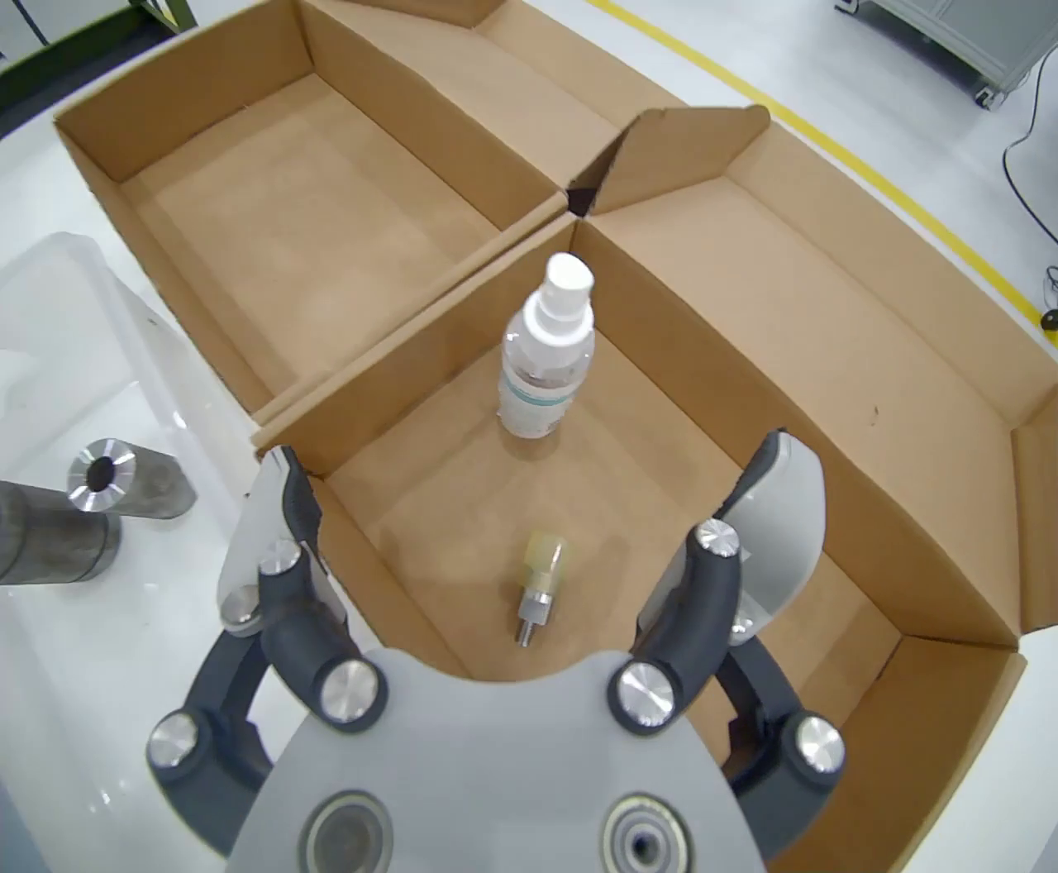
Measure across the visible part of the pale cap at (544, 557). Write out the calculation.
Actual size ≈ 3.1 cm
Edges: (535, 589), (551, 534)
Size in the image = sqrt((551 - 535)^2 + (589 - 534)^2) = 57 px
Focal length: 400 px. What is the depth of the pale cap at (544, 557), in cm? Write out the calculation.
Distance from the camera = focal length * actual size / size in the image = 400 * 3.1 / 57 = 21.8 cm
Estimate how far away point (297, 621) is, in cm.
7.1
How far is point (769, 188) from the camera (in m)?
0.321
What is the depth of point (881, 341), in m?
0.268
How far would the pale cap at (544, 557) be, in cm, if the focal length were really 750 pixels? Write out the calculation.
Distance from the camera = focal length * actual size / size in the image = 750 * 3.1 / 57 = 40.8 cm
